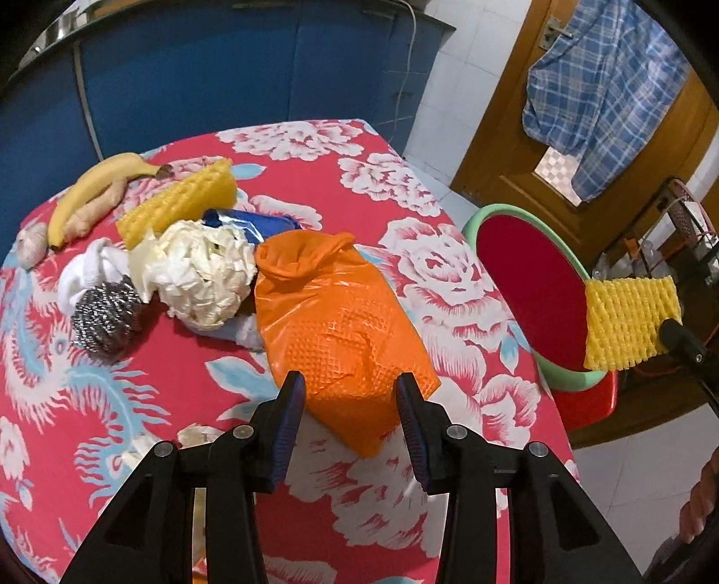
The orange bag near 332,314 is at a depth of 13.3cm.
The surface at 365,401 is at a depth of 12.2cm.
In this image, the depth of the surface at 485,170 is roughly 105.2cm.
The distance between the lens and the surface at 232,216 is 15.1cm.
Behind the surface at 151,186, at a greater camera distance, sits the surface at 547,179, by 67.0cm.
